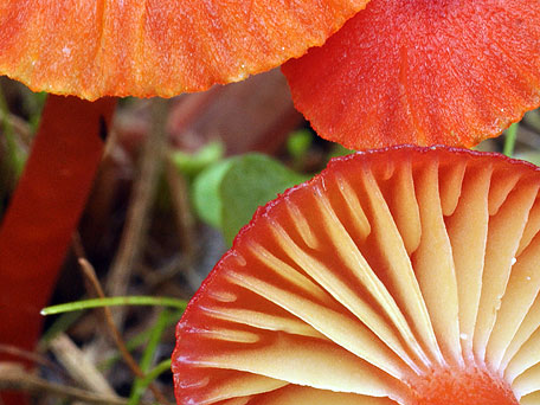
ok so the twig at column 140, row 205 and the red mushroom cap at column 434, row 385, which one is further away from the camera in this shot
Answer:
twig
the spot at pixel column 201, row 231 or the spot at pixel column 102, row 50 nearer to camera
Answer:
spot at pixel column 102, row 50
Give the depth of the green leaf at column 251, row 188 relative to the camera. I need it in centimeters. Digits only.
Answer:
6.9
